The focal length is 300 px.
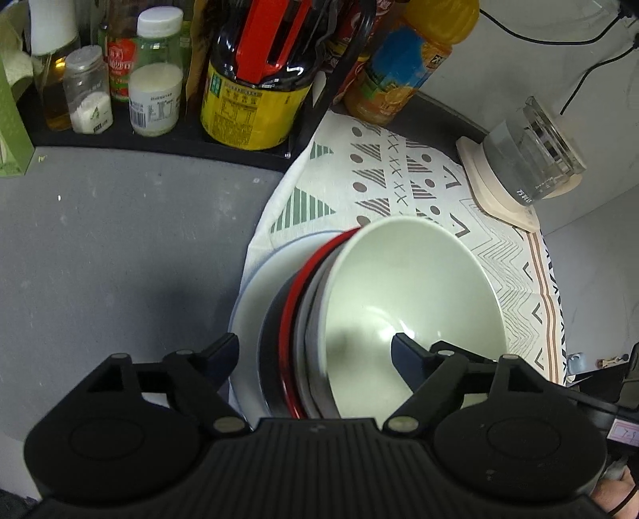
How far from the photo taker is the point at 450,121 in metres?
0.447

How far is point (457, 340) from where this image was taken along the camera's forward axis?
199 mm

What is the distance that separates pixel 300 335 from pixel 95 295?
188 millimetres

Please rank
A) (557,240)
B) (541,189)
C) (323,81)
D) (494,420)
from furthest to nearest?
(557,240) → (541,189) → (323,81) → (494,420)

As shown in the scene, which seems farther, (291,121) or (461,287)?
(291,121)

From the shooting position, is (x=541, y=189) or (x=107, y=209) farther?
(x=541, y=189)

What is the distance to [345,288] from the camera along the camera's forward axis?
19.0cm

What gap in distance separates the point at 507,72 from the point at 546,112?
0.390 feet

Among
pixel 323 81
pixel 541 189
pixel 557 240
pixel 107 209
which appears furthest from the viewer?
pixel 557 240

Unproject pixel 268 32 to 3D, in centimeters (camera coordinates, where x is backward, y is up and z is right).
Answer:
(-15.7, 16.4, -3.2)

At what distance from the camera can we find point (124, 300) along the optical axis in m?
0.207

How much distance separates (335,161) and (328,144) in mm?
26

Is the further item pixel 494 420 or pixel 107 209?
pixel 107 209

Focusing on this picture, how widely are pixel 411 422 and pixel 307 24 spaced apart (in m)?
0.254

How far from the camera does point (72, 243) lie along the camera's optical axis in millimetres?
199

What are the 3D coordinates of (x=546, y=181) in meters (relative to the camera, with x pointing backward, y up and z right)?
(-0.345, 0.136, 0.362)

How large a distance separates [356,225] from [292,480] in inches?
11.27

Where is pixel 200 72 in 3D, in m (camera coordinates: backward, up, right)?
(-0.227, 0.189, -0.111)

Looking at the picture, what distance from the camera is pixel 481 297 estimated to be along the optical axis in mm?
186

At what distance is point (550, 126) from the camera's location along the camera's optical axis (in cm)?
29.0

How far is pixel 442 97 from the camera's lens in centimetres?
42.3

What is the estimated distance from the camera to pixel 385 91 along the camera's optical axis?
329mm

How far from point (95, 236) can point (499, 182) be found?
54.1 centimetres
